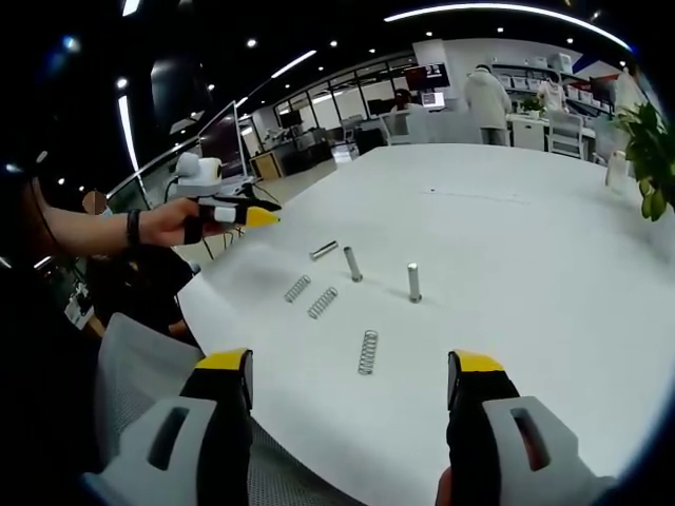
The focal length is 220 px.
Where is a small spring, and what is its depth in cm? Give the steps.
Pixel: (306, 279)
Edges: (287, 300), (308, 276)
Apparent size = √((308 − 287)² + (300 − 276)²) = 32 px
Actual size ≈ 5.5 cm
Distance = focal length × actual size / apparent size = 220 × 5.5 / 32 = 37.8 cm
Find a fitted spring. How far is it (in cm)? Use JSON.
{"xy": [324, 300], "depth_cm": 32.8}
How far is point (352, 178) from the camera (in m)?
0.781
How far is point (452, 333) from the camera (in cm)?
22.5
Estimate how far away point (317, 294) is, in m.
0.344
